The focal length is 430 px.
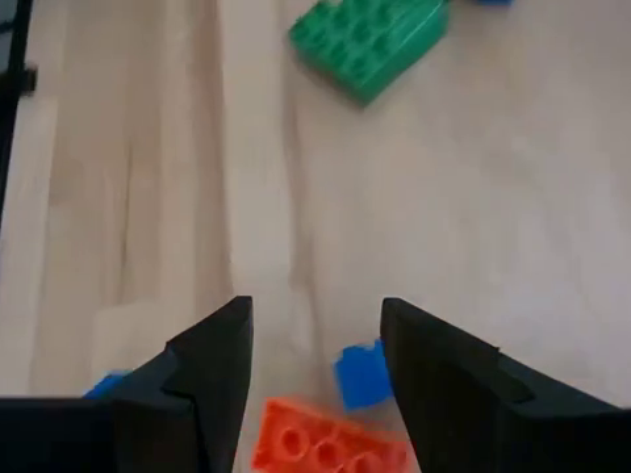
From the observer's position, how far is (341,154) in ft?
0.786

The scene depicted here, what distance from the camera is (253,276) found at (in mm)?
233

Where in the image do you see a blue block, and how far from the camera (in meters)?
[359, 375], 0.174 meters

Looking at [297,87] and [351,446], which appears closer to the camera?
[351,446]

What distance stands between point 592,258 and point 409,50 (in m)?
0.137

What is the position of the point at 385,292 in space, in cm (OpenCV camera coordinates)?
(3.4, 2.7, 21.2)

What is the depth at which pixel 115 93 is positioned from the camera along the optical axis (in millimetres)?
301

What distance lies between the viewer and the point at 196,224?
25.2cm

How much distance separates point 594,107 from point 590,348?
0.113 m

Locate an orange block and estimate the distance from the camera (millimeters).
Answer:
[322,438], 164 millimeters

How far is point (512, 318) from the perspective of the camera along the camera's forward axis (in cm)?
19.5

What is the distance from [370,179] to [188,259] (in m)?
0.114

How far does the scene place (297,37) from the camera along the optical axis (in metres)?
0.246

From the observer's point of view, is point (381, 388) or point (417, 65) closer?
point (381, 388)

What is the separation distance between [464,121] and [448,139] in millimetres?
13

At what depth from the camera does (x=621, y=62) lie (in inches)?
8.42

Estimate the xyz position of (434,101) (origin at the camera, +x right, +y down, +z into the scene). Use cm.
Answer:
(6.3, -7.2, 23.4)

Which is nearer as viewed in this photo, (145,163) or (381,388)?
(381,388)

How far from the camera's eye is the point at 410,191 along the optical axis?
223mm
